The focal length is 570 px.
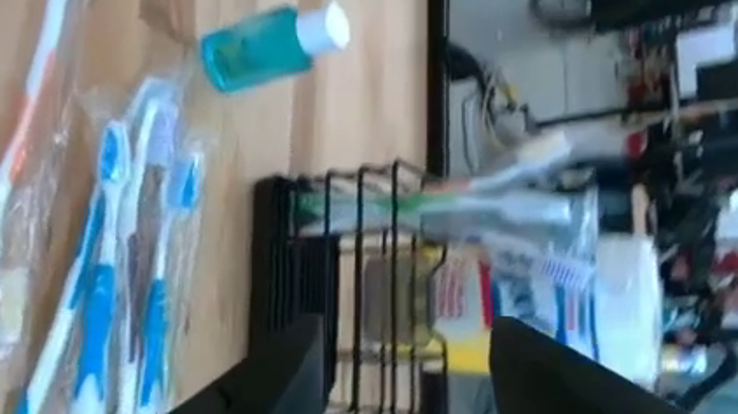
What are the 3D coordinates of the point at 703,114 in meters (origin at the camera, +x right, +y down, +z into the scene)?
(1.964, -0.541, 3.410)

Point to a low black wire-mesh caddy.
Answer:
(352, 332)

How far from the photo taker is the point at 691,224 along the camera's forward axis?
3.221m

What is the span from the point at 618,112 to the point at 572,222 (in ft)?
12.971

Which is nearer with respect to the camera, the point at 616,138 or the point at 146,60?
the point at 146,60

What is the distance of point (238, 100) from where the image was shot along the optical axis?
0.362 m

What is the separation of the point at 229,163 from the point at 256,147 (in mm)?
28

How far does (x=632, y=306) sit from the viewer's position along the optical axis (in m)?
0.379

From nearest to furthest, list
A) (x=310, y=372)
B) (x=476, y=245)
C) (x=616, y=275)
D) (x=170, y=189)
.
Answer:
1. (x=310, y=372)
2. (x=170, y=189)
3. (x=476, y=245)
4. (x=616, y=275)

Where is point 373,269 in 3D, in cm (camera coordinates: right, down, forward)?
(0.3, 4.4, 39.5)

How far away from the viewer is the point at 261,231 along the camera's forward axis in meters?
0.355

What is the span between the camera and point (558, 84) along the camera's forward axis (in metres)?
5.092

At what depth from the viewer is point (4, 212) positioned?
225 mm

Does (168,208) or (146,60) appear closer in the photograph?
(168,208)

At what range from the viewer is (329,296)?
40.4 centimetres

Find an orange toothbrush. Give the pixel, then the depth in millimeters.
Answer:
(30, 117), 243 millimeters

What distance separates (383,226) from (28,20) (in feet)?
0.641

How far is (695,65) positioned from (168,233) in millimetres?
4150

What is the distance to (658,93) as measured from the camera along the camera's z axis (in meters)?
3.765
